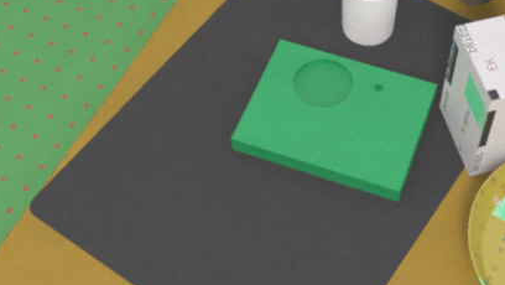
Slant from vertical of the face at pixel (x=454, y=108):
0°
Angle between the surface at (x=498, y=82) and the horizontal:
0°
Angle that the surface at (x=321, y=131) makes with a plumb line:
90°
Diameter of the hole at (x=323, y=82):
4 centimeters
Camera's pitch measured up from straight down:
32°
